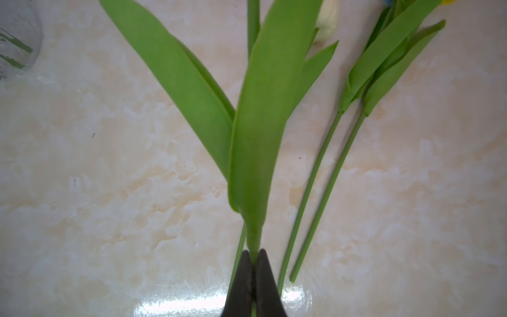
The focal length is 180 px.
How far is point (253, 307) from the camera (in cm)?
6.5
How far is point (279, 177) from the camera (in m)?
0.175
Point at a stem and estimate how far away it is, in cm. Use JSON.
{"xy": [328, 190], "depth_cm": 17.2}
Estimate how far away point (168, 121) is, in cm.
17.8
